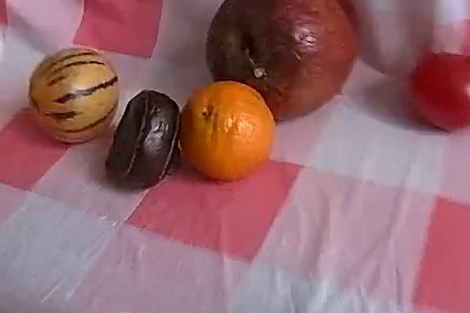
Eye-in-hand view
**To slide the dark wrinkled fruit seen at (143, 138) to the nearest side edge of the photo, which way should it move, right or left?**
left

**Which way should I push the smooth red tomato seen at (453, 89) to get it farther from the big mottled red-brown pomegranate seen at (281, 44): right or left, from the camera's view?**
right

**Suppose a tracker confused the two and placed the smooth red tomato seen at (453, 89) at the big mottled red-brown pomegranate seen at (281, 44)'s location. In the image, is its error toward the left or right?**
left

